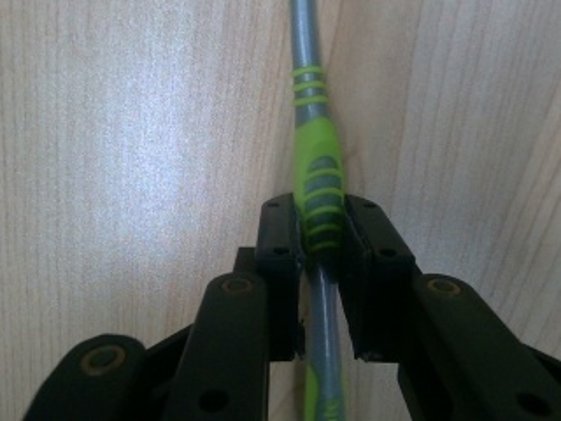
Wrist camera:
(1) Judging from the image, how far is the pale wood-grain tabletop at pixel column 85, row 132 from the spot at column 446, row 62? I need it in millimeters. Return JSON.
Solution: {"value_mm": 97}
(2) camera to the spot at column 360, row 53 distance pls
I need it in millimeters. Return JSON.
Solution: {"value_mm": 97}
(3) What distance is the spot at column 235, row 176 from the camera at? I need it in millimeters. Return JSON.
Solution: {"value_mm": 105}
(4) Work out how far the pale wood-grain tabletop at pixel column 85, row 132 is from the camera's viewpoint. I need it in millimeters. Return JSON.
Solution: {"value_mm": 102}
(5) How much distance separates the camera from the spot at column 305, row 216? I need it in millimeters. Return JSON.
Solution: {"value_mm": 87}
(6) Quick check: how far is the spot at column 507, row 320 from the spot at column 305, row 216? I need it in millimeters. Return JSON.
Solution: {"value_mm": 79}
